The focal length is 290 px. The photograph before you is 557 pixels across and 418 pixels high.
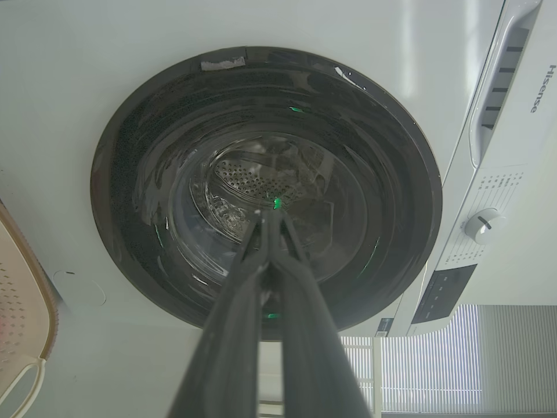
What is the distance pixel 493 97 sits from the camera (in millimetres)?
339

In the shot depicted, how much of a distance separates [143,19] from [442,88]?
349 mm

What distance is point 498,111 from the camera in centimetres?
35.2

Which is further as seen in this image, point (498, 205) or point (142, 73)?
point (498, 205)

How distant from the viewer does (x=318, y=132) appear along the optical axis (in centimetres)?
35.3

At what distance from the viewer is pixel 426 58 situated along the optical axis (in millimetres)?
305

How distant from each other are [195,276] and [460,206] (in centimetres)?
44.6

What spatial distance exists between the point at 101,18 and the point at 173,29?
0.08 metres

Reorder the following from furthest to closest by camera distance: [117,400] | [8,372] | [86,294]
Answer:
[117,400]
[86,294]
[8,372]

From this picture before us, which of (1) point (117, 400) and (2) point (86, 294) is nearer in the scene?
(2) point (86, 294)

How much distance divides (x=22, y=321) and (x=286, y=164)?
48.8 cm

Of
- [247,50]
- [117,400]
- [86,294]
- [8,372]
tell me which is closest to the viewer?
[247,50]

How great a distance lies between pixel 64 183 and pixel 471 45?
22.87 inches

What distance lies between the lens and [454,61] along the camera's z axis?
0.31 metres

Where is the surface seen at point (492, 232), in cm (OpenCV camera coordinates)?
(33.6, 3.7, 44.3)

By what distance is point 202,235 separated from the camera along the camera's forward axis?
50.5 cm

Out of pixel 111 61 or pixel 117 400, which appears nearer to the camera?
pixel 111 61

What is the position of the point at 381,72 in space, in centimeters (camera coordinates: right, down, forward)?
(11.5, -15.2, 31.2)

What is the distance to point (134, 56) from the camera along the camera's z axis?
32.0cm

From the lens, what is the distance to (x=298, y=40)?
298 millimetres

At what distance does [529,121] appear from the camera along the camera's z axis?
360 millimetres

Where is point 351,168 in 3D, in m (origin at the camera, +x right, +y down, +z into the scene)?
(0.097, -0.055, 0.382)

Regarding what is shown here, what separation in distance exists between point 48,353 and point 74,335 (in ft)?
1.00
